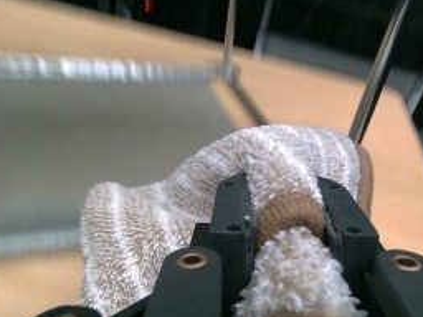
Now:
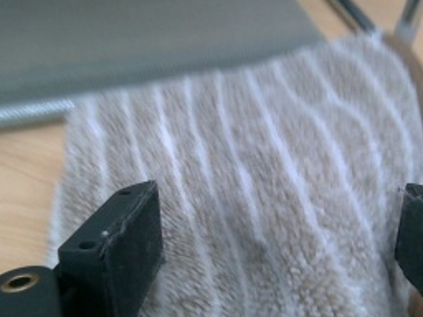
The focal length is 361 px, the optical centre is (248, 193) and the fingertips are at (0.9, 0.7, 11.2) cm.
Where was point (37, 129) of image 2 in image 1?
[47, 259]
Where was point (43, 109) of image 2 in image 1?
[55, 238]
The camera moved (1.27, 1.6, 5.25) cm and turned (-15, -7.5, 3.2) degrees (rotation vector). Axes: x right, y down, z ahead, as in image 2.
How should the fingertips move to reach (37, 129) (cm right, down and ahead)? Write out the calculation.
Same point in image 1: (47, 259)
Lens distortion: small
Without the rotation = (47, 259) rotated by (15, 7.5, -3.2) degrees = (109, 172)
Disparity in x = 109 - 37 = 72 px
Pixels from centre = 109 - 248 = -139 px
Depth = (focal length · move right - pixels from centre · move ahead) / disparity = (361 · 1.27 - (-139) · 5.25) / 72 = (458.47 - (-729.75)) / 72 = 1188.22 / 72 = 16.5 cm
Right of the camera ≈ -9.8 cm
Down from the camera ≈ -2.9 cm
From the fingertips = (right, down, depth) - fingertips = (-9.8, -2.9, 16.5) - (0.9, 0.7, 11.2) = (-10.7, -3.6, 5.3) cm
Between the fingers? no
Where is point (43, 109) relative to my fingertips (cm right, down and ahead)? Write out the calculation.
Same point in image 1: (55, 238)
Lens distortion: small
Without the rotation = (55, 238) rotated by (15, 7.5, -3.2) degrees = (113, 152)
Disparity in x = 113 - 43 = 70 px
Pixels from centre = 113 - 248 = -135 px
Depth = (focal length · move right - pixels from centre · move ahead) / disparity = (361 · 1.27 - (-135) · 5.25) / 70 = (458.47 - (-708.75)) / 70 = 1167.22 / 70 = 16.7 cm
Right of the camera = (x - centre x) · depth / focal length = (43 - 248) · 16.7 / 361 = -9.5 cm
Down from the camera = (y - centre y) · depth / focal length = (109 - 193) · 16.7 / 361 = -3.9 cm
From the fingertips = (right, down, depth) - fingertips = (-9.5, -3.9, 16.7) - (0.9, 0.7, 11.2) = (-10.4, -4.6, 5.5) cm
Between the fingers? no
